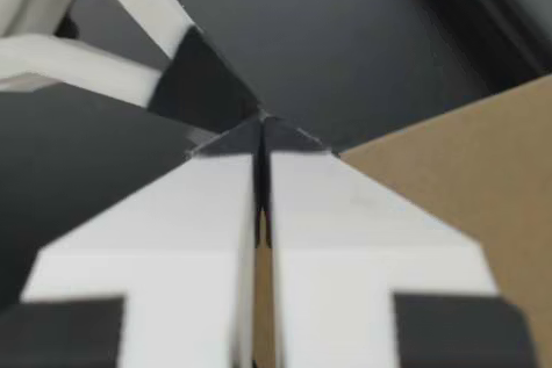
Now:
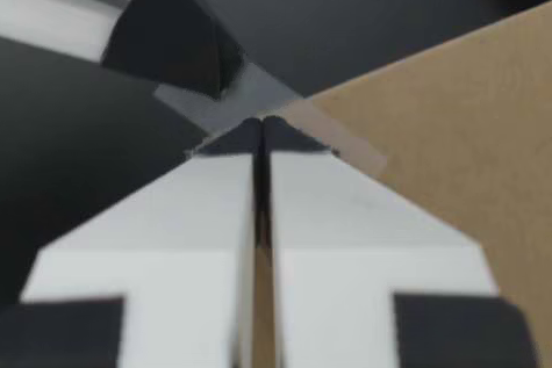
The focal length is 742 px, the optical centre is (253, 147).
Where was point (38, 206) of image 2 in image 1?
hidden
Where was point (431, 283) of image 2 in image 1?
on the gripper
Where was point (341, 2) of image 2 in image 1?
[354, 89]
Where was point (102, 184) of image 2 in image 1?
hidden
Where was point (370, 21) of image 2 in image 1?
[379, 105]
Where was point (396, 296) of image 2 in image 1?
on the gripper
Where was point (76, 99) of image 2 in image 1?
[130, 166]
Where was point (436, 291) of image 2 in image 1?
on the gripper
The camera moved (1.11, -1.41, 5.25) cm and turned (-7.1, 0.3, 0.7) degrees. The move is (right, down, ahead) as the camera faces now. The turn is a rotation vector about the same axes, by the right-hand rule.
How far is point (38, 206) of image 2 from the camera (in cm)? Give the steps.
Same point in image 1: hidden, so can't triangulate
Depth ≈ 28.2 cm
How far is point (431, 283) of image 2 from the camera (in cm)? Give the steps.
Same point in image 1: it moves with the camera, so can't triangulate
Depth ≈ 6.3 cm
